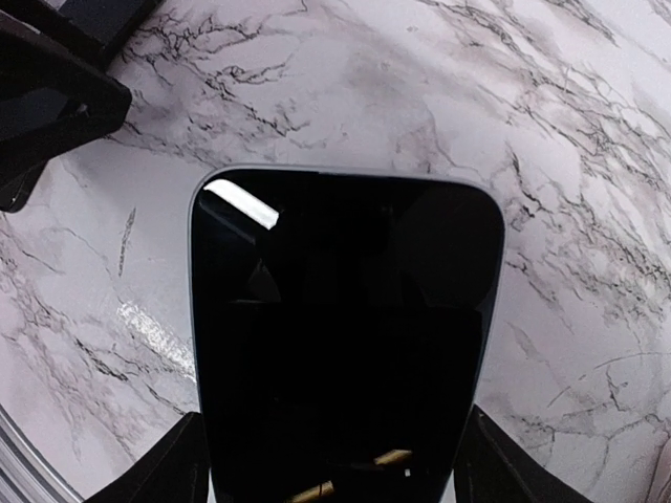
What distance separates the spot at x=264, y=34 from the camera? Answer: 14.6cm
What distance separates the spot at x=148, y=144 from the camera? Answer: 13.9cm
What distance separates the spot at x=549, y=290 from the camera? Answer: 13.2cm
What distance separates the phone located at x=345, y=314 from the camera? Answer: 9.0cm
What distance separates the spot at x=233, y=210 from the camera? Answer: 8.7cm
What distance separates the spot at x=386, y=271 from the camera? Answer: 8.9cm
